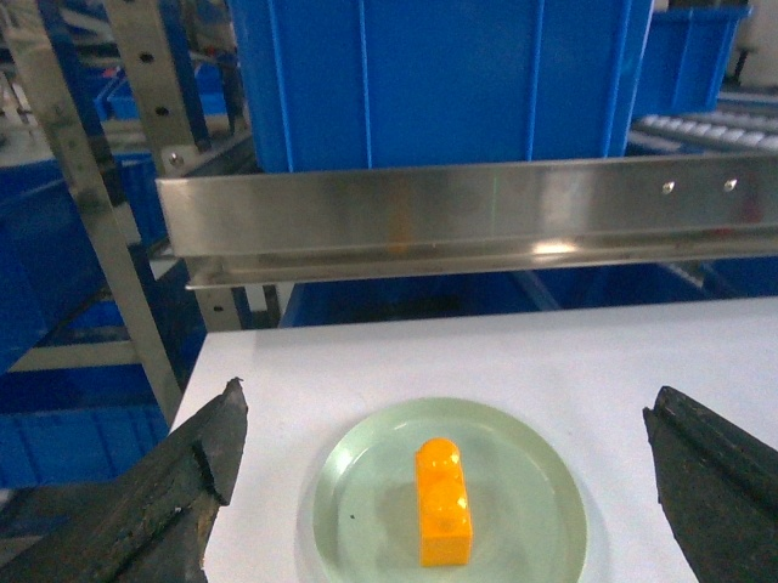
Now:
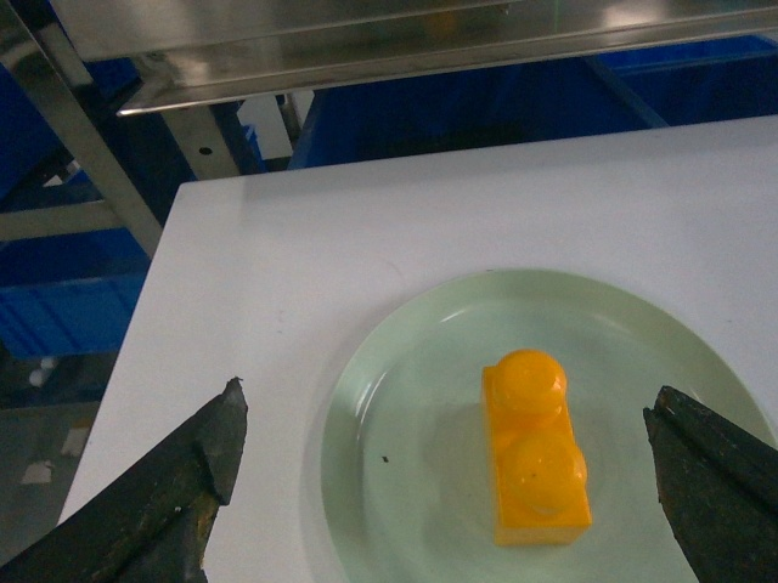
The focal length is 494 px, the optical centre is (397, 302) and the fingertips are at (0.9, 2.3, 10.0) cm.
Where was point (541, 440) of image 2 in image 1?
[445, 486]
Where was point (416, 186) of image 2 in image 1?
[376, 343]
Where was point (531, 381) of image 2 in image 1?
[440, 454]
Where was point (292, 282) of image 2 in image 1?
[289, 403]
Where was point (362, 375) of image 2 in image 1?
[339, 462]
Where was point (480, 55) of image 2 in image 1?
[425, 267]
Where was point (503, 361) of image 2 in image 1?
[424, 445]
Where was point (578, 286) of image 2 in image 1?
[476, 408]
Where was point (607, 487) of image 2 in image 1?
[489, 531]
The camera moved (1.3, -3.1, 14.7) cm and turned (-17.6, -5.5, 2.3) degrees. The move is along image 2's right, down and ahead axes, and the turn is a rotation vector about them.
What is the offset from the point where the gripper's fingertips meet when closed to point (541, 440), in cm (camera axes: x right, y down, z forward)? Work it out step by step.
In image 1: (445, 486)
Lens distortion: small
Without the rotation = (445, 486) rotated by (17.6, 5.5, -2.3) degrees = (493, 325)
Shift in y = 325 - 440 = -115 px
Pixels from centre = 325 - 302 = 23 px
Depth = (focal length * move down - pixels from centre * move ahead) / shift = (494 * (-3.1) - 23 * 14.7) / (-115) = (-1531.4 - 338.1) / (-115) = -1869.5 / (-115) = 16.3 cm
Right of the camera = (x - centre x) * depth / focal length = (541 - 397) * 16.3 / 494 = 4.8 cm
Down from the camera = (y - centre y) * depth / focal length = (440 - 302) * 16.3 / 494 = 4.6 cm
Offset = (right, down, depth) - fingertips = (4.8, 4.6, 16.3) - (0.9, 2.3, 10.0) = (3.9, 2.3, 6.3) cm
Between the fingers? no
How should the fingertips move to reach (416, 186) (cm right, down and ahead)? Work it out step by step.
In image 1: (376, 343)
Lens distortion: small
Without the rotation = (376, 343) rotated by (17.6, 5.5, -2.3) degrees = (422, 189)
Shift in x = 422 - 416 = 6 px, too small to triangulate
Estimated depth: about 33.9 cm
Right of the camera = (x - centre x) * depth / focal length = (416 - 397) * 33.9 / 494 = 1.3 cm
Down from the camera = (y - centre y) * depth / focal length = (186 - 302) * 33.9 / 494 = -8.0 cm
Offset = (right, down, depth) - fingertips = (1.3, -8.0, 33.9) - (0.9, 2.3, 10.0) = (0.4, -10.3, 23.9) cm
Between the fingers? no
